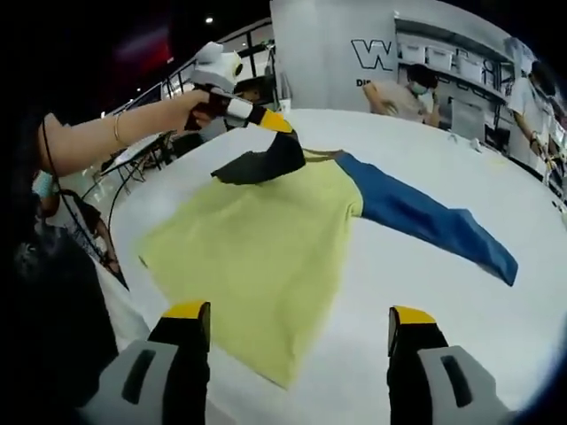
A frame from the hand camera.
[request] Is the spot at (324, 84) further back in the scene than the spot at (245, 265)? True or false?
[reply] true
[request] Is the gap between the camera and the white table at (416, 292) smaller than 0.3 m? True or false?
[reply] true
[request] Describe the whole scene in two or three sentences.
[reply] A yellow-green top with a blue sleeve and a dark sleeve is spread out on a large white table. At the left, an arm reaches in with a yellow-tipped handheld gripper over the dark sleeve. People and shelves with bins are visible in the background.
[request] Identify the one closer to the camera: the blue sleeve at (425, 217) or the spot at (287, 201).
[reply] the blue sleeve at (425, 217)
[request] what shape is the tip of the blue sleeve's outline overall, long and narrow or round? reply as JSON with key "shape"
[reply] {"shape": "long and narrow"}
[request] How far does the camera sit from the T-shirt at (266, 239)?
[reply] 0.249 m
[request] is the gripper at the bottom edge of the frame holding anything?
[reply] No, its two yellow-tipped fingers are open with nothing held between them.
